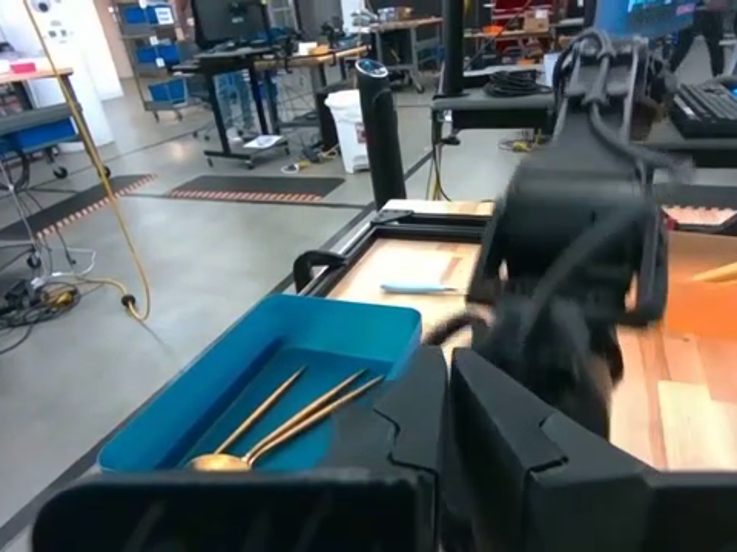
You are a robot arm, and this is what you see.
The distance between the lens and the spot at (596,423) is 0.156 meters.
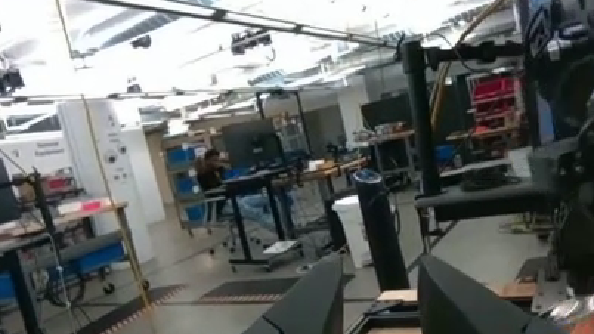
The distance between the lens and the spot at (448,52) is 1.184 meters.
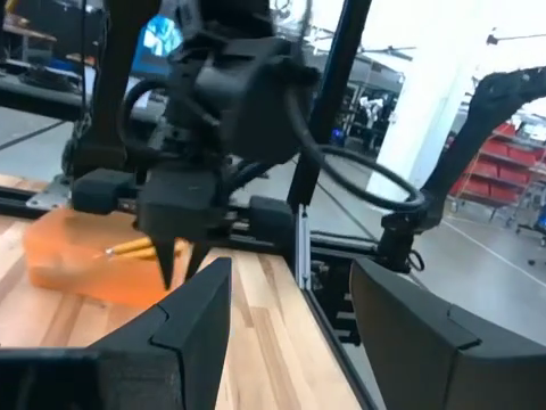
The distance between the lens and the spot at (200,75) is 0.245 meters.
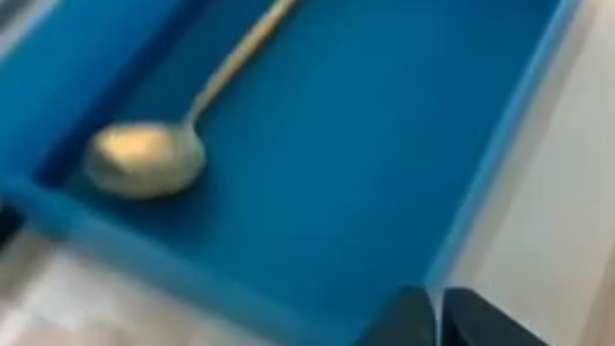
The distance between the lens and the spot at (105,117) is 0.355 meters.
